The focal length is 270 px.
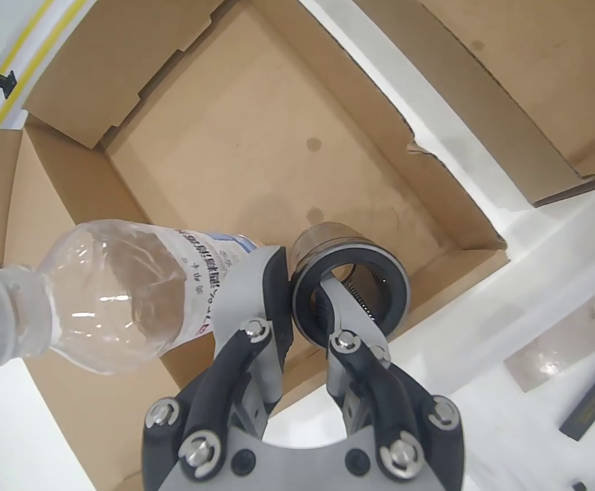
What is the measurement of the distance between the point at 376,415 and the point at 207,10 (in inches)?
12.30

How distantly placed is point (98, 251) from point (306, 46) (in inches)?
7.50

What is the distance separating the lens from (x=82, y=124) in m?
0.254

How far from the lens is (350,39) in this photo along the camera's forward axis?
22.1 centimetres

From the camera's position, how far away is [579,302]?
0.559ft

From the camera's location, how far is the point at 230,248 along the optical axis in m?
0.169

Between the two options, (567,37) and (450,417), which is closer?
(450,417)

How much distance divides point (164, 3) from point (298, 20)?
0.124 m

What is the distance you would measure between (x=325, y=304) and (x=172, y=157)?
222 mm

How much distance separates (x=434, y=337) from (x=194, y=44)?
325mm

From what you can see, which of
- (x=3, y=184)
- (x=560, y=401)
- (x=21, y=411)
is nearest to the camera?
(x=560, y=401)

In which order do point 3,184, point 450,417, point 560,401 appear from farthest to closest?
point 3,184 > point 560,401 > point 450,417

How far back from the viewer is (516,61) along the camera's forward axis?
0.187m

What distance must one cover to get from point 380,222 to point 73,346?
0.193 meters

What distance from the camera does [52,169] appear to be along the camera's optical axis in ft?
0.742

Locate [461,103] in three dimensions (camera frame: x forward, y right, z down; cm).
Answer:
(18.0, 10.7, -9.4)

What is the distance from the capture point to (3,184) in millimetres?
257

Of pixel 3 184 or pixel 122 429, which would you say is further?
pixel 3 184

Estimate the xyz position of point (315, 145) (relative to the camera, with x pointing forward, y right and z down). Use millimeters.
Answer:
(224, 15, -79)

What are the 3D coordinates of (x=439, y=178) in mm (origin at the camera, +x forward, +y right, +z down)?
(151, 78, -37)

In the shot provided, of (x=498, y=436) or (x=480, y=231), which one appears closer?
(x=480, y=231)

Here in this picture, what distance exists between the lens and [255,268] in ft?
0.383

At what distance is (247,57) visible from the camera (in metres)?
0.242
